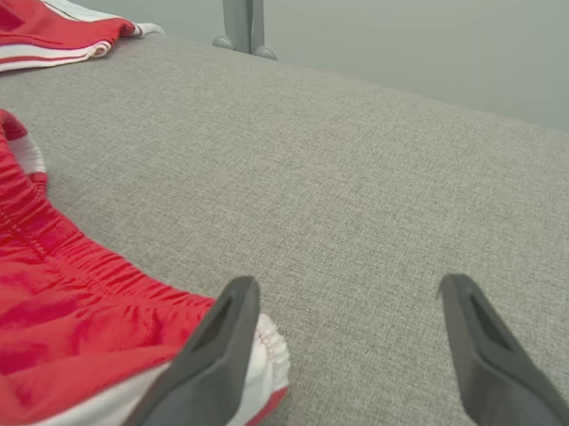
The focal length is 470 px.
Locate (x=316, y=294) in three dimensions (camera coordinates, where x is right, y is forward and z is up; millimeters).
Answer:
(13, 181, -32)

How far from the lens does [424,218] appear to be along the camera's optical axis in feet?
0.719

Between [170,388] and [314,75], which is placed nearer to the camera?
[170,388]

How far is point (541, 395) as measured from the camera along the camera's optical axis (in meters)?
0.066

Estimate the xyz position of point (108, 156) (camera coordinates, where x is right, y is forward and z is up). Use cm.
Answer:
(-8.9, 25.2, 2.8)

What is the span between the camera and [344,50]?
67.4cm

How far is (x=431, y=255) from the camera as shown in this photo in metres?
0.199

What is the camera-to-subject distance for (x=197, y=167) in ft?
0.810

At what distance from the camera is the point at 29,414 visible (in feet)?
0.301

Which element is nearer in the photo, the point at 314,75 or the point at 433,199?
the point at 433,199

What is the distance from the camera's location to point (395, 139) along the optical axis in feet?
0.931

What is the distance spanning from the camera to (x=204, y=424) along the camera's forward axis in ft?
0.246

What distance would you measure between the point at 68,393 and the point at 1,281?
0.243 feet

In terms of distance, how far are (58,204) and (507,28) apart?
21.42 inches

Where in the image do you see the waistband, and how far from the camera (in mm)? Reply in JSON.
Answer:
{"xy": [41, 216], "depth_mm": 180}

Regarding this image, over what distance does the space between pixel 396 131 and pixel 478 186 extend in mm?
70

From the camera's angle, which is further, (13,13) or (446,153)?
(13,13)

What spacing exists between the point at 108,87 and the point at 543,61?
0.497m
